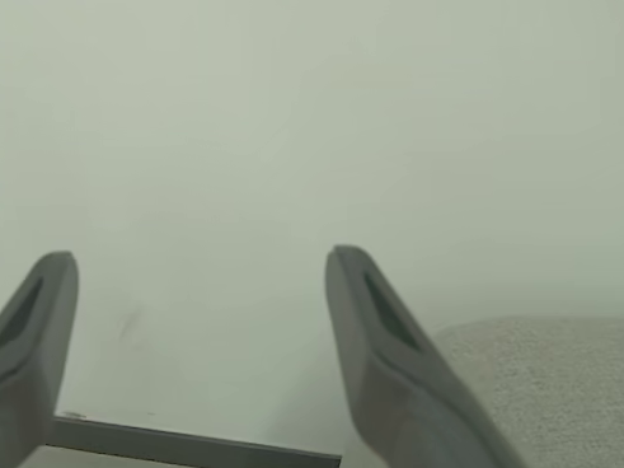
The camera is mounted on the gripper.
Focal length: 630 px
Q: For this image, is the camera closer to point (365, 363) or not, when compared with point (106, 68)? Write 1 for yes and 0 for no.
A: 1
Q: What's the front-to-back distance from point (548, 461) to point (231, 112), relative to the camera? Measure in centimeters. No need to be exact.
A: 16 cm
Q: Check whether the distance from the camera to point (188, 19) is below 20 cm. Write 1 for yes and 0 for no.
A: 0
Q: Tell me: point (31, 213) or point (179, 0), which is nearer the camera?
A: point (179, 0)
